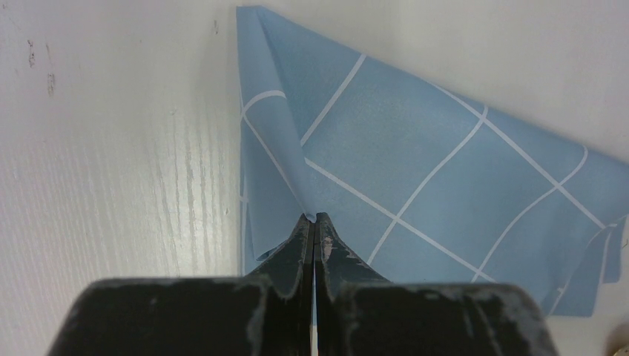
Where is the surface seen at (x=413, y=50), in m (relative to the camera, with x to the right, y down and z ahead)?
(0.058, -0.080, 0.197)

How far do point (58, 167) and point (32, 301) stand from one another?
81 millimetres

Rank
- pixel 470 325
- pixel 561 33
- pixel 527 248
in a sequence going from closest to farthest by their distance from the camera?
1. pixel 470 325
2. pixel 561 33
3. pixel 527 248

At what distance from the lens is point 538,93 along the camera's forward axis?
22.0 centimetres

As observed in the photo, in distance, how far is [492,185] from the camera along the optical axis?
0.23 m

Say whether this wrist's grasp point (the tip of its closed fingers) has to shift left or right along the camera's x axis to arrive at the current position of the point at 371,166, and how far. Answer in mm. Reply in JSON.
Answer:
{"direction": "right", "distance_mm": 36}

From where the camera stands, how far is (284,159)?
188 millimetres

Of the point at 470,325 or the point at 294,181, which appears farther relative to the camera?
the point at 294,181

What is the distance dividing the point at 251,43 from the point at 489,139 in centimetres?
16.5

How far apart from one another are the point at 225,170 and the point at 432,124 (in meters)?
0.13

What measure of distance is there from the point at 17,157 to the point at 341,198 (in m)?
0.18

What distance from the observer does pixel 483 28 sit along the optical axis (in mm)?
203

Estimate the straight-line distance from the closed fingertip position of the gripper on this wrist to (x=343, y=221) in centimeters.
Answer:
6.4

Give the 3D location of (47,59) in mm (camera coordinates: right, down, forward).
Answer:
(-138, -61, 161)

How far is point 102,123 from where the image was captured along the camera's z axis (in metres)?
0.17

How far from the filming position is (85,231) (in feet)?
0.59

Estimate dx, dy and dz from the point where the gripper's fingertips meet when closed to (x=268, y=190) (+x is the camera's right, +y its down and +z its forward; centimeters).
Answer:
(-2.9, -1.2, 4.4)

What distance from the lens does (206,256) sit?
0.20 meters

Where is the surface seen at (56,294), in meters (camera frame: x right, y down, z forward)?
(-0.154, 0.068, 0.186)

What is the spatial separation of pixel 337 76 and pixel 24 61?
0.528ft

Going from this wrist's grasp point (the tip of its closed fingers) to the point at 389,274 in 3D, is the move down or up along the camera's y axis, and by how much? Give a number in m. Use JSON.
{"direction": "down", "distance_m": 0.049}

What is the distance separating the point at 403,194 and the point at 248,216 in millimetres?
103

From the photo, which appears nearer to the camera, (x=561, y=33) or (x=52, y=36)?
(x=52, y=36)

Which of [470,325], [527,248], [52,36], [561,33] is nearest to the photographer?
[470,325]

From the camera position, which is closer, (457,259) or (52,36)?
(52,36)

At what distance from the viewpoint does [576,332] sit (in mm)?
278

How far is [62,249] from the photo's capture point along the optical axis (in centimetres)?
18.1
